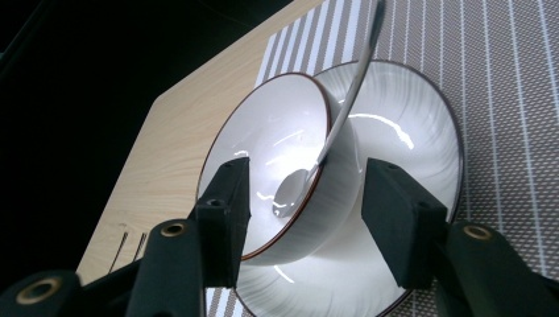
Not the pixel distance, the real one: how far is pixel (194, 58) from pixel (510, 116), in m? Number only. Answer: 1.483
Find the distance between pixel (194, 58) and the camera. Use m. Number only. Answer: 1.442
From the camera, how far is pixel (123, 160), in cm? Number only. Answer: 121.2
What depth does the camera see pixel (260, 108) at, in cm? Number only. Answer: 20.1
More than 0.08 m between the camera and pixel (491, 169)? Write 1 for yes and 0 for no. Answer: 1
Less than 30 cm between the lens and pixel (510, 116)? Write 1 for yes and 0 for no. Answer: 1
